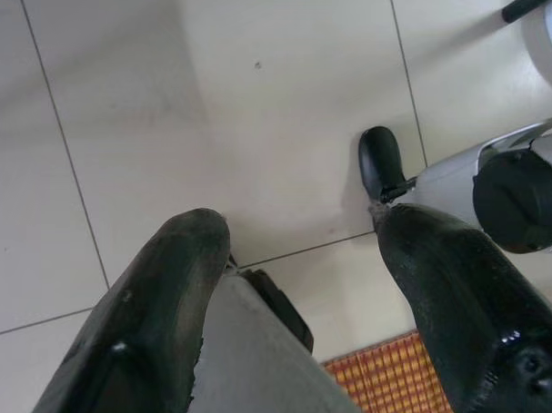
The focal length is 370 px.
[request] Depth to the orange mat at 391,382, please.
[A] 0.280 metres
[B] 0.434 metres
[C] 0.180 metres
[D] 0.673 metres
[reply] [D] 0.673 metres
[request] Nearer to camera: point 491,155, or point 279,65?
[A] point 279,65
[B] point 491,155
[reply] [B] point 491,155
[request] i need the depth for point 299,38
[A] 0.607 metres
[B] 0.857 metres
[reply] [A] 0.607 metres
[request] Give an estimate of the distance between point 338,337 and the orange mat at 391,382.
[A] 0.135 metres
[B] 0.198 metres
[C] 0.292 metres
[D] 0.092 metres
[reply] [A] 0.135 metres
